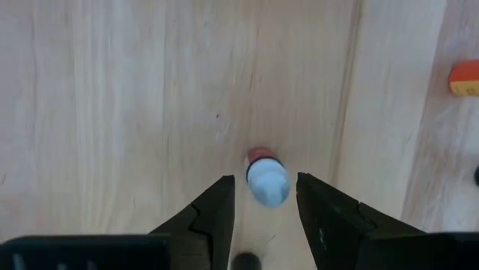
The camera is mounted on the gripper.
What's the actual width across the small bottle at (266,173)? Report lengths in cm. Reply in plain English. About 1.8 centimeters.
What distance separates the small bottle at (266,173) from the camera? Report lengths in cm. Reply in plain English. About 10.3 centimeters.
